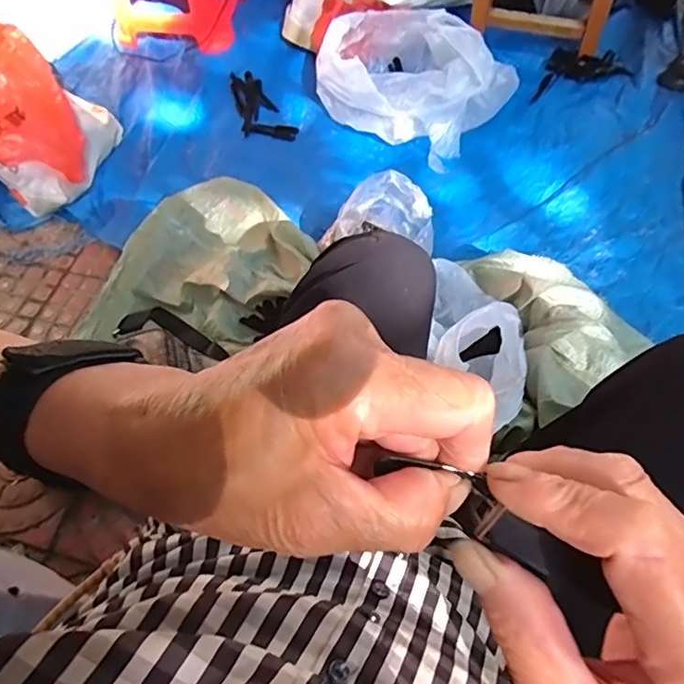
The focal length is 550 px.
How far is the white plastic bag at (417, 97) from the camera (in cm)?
125.4
